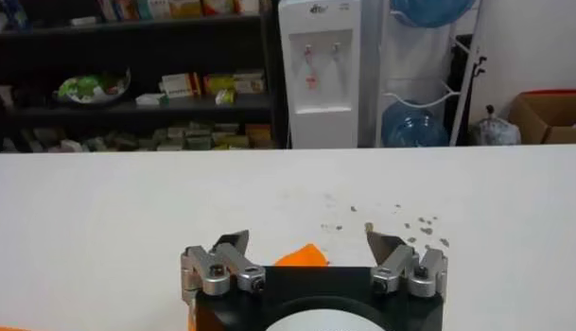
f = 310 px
How much is the distance from point (532, 259) to the table at (413, 224) in cm? Leave out the unit. 10.0
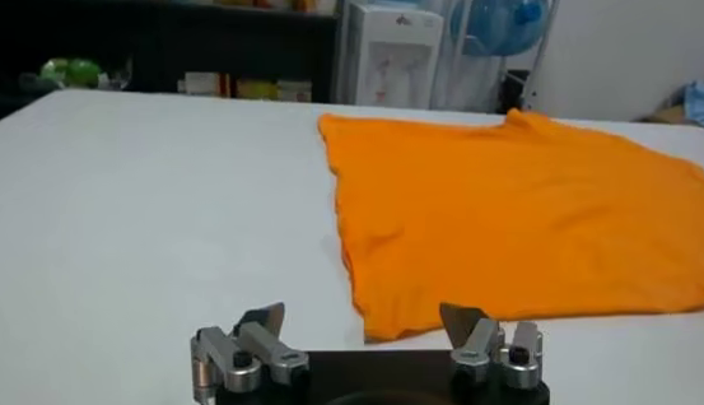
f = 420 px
How much is the distance from the T-shirt at (535, 215) to point (544, 75) in cm? Leave out the unit. 185.6
